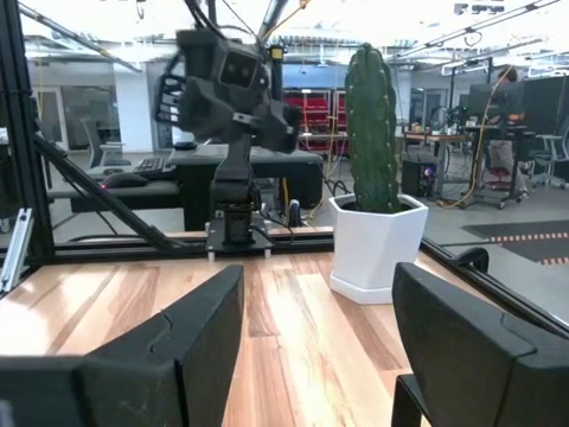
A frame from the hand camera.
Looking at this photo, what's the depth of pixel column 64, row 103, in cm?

413.5

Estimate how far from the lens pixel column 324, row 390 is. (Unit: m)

0.416

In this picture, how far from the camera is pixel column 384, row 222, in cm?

55.3

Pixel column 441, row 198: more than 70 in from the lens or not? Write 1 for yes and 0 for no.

1

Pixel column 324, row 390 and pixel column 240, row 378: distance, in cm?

9.6

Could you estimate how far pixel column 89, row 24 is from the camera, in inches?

153.3

